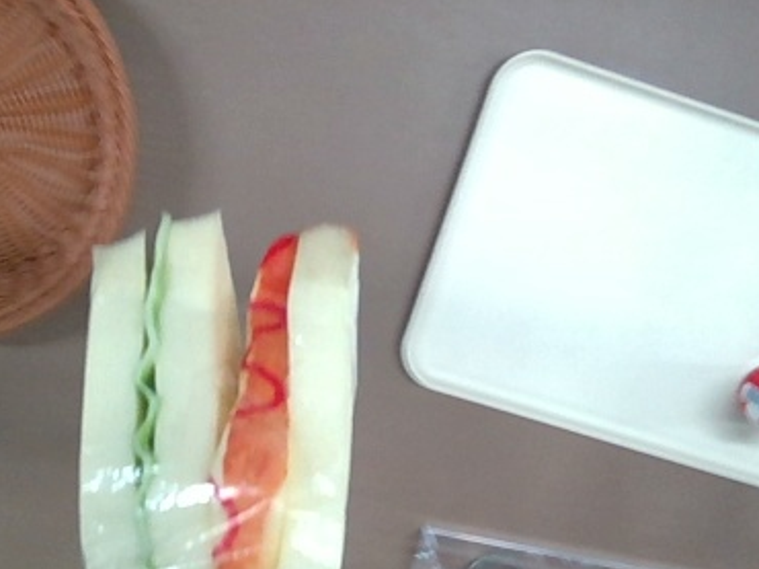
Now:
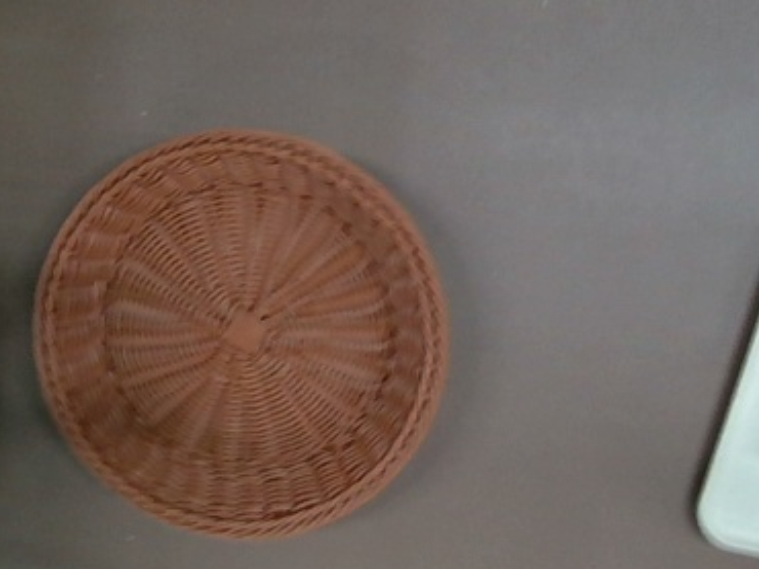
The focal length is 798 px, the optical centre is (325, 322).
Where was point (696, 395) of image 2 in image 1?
[406, 232]
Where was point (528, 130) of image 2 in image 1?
out of view
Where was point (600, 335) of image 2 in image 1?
[311, 163]
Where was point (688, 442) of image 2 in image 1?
[397, 280]
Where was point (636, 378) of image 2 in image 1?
[347, 210]
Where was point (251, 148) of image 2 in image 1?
out of view
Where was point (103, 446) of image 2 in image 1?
out of view
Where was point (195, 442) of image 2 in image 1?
out of view
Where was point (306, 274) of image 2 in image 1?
[8, 72]
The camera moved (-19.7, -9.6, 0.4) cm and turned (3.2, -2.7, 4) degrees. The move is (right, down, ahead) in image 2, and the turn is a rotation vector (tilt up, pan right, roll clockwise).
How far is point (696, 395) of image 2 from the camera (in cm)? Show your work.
Match in image 1: (406, 232)
Lens distortion: small
Corrected for the turn = (406, 232) rotated by (-3.2, 2.7, -4) degrees = (439, 270)
Parallax in x = 439 - 696 = -257 px
Pixels from centre = 439 - 325 = 114 px
Depth = (focal length × move right - pixels from centre × move ahead) / parallax = (798 × (-19.7) - 114 × 0.4) / (-257) = (-15720.6 - 45.6) / (-257) = -15766.2 / (-257) = 61.3 cm
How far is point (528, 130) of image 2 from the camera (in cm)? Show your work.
Match in image 1: out of view, so can't triangulate
Depth ≈ 57.5 cm
